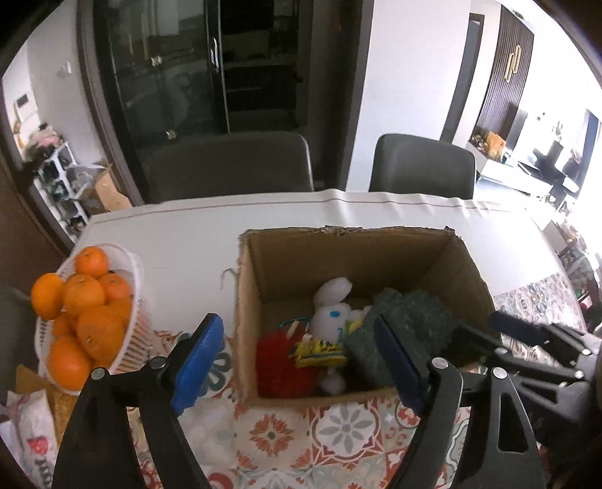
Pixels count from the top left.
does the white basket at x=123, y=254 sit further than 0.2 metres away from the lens Yep.
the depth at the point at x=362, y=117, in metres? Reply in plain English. The point at x=362, y=117 sits 1.081 metres from the camera.
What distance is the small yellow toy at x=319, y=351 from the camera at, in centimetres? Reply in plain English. The z-distance from the camera to the small yellow toy at x=319, y=351 is 20.9 centimetres.
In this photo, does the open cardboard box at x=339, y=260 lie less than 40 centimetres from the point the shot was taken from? Yep.
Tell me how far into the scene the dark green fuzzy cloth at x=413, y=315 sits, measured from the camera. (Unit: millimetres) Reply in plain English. The dark green fuzzy cloth at x=413, y=315 appears at a camera distance of 217 millimetres.
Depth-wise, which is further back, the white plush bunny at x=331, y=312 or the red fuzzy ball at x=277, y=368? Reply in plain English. Of the white plush bunny at x=331, y=312 and the red fuzzy ball at x=277, y=368, the one farther from the camera is the white plush bunny.
